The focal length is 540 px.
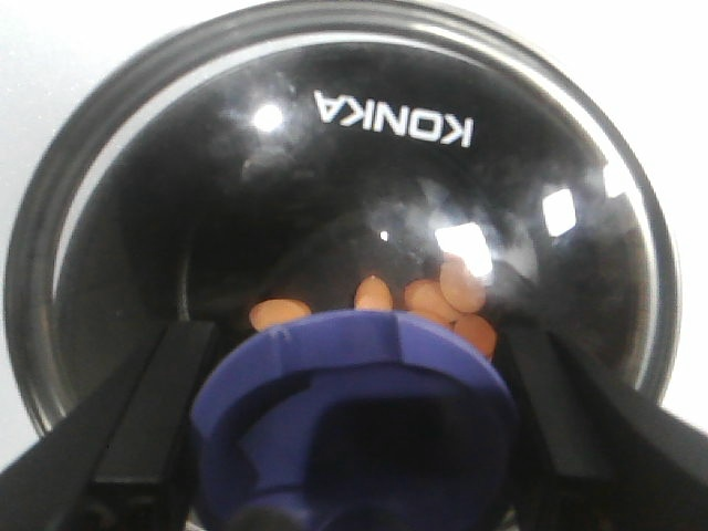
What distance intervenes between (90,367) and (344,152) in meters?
0.07

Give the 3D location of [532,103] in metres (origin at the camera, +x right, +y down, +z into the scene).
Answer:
(0.040, -0.031, 0.122)

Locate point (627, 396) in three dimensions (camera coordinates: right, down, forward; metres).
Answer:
(0.036, 0.020, 0.072)

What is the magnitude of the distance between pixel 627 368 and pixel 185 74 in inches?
4.82

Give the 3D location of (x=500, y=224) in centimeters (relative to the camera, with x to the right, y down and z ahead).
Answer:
(3.6, -0.4, 13.3)

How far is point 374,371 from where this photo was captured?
0.230ft

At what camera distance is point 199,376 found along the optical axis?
0.256 feet

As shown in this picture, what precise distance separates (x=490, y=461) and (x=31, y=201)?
0.341ft

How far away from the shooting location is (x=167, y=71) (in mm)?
121

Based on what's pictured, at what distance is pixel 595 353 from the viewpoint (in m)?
0.13

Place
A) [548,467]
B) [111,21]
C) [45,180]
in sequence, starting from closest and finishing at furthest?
[548,467]
[45,180]
[111,21]

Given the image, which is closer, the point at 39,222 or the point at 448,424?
the point at 448,424

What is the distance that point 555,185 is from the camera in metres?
0.13

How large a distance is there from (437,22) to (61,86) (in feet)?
0.58

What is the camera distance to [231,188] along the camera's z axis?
0.423 feet

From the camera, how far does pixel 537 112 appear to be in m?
0.12

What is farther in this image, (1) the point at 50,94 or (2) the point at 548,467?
(1) the point at 50,94

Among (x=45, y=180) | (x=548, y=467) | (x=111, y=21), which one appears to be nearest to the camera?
(x=548, y=467)

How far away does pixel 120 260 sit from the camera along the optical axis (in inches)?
4.89

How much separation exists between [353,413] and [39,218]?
0.281ft

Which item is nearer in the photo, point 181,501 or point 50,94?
point 181,501

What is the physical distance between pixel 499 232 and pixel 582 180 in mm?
22

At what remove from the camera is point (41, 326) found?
11.8cm
